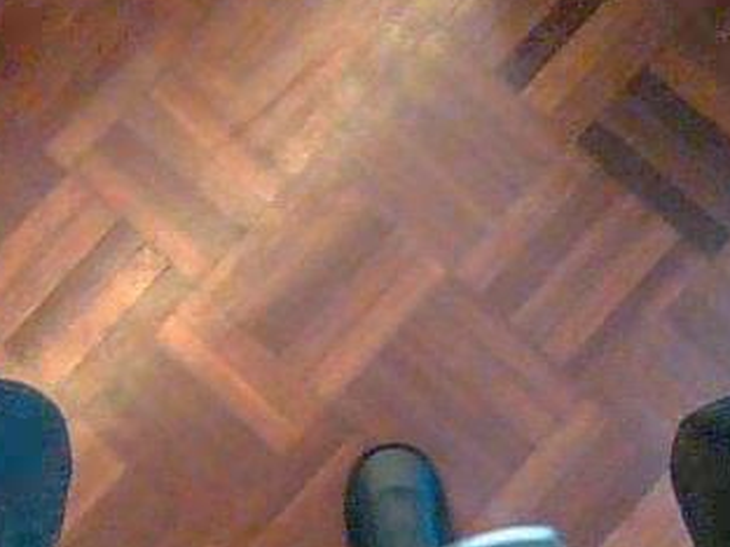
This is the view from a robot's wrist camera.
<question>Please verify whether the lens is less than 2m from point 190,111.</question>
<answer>yes</answer>
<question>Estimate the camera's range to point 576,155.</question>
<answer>0.679m</answer>
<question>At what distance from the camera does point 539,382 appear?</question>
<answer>0.652m</answer>
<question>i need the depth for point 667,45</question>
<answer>0.691m</answer>
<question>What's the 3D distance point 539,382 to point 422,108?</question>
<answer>0.205m</answer>
